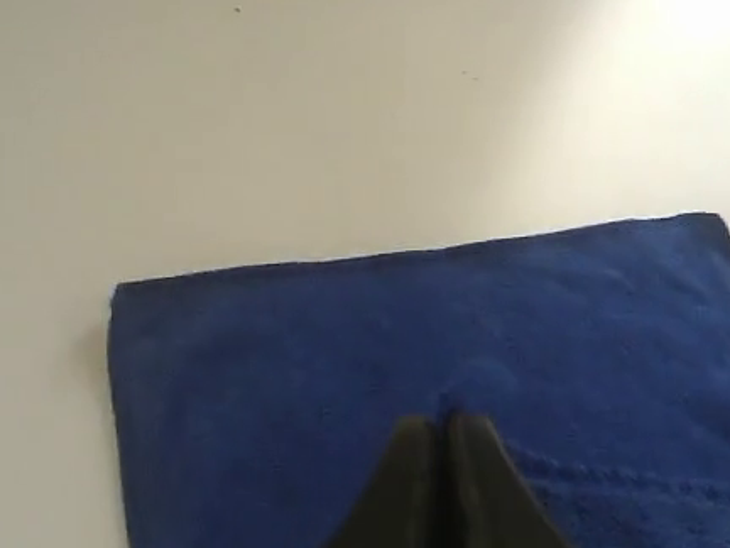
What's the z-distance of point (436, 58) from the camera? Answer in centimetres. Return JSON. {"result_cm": 44.9}
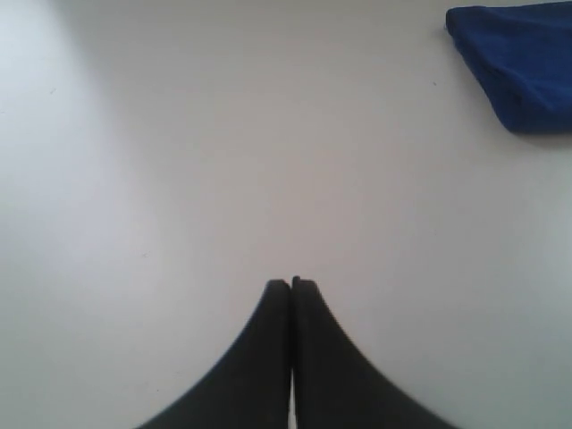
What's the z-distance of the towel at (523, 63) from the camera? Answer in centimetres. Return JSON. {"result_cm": 37.7}
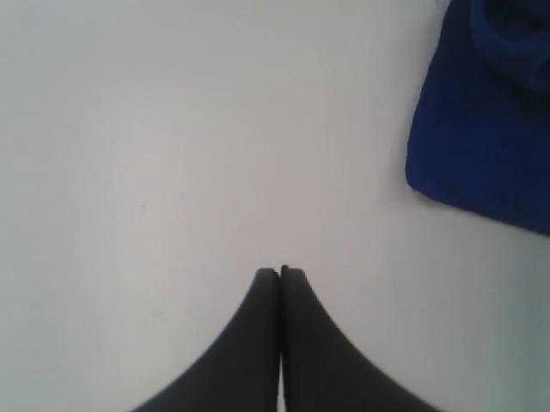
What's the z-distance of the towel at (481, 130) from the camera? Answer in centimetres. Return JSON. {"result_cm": 32.9}
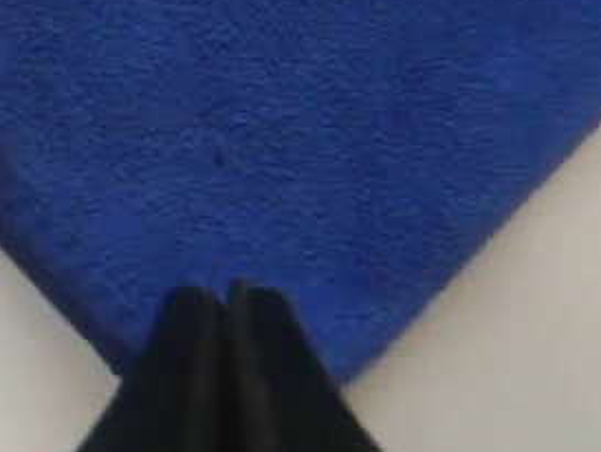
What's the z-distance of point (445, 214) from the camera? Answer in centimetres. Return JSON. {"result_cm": 19.0}
